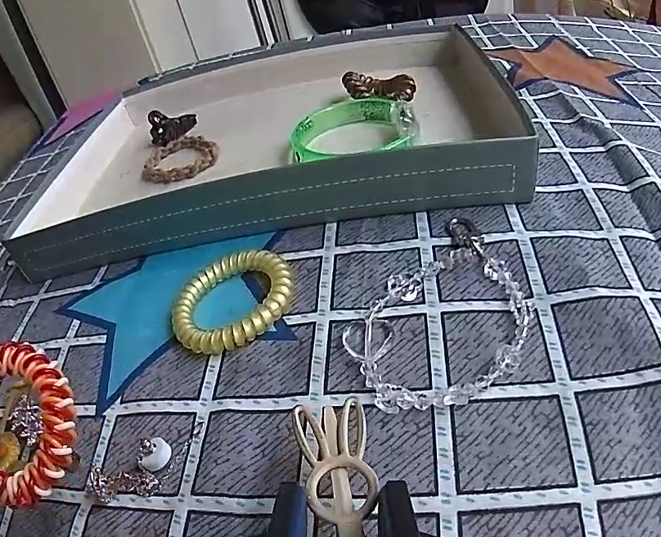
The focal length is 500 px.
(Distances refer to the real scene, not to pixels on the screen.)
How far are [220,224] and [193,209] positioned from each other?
1.6 centimetres

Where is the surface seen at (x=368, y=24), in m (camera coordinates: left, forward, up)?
(-0.095, 1.221, 0.650)

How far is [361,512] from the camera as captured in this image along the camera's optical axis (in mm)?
116

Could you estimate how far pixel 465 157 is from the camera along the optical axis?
21.5 cm

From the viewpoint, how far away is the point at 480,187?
0.737 ft

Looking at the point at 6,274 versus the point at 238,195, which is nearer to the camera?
the point at 238,195

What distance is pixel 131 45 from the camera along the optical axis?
989 millimetres

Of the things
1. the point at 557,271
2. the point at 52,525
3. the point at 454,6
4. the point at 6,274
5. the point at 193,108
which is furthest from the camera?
the point at 454,6

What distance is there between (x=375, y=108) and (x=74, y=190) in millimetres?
212

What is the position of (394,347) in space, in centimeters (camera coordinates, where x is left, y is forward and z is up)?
(-2.3, 18.0, -2.8)

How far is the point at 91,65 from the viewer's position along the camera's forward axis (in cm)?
100.8

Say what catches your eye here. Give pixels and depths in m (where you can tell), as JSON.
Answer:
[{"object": "beige bunny hair clip", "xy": [339, 477], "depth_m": 0.123}, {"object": "chain", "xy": [143, 482]}]

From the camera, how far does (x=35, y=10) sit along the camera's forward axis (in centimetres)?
89.3

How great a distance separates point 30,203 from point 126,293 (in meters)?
0.115

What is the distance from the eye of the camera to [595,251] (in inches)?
7.71

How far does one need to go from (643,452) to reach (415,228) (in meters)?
0.136

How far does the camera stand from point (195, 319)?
212mm
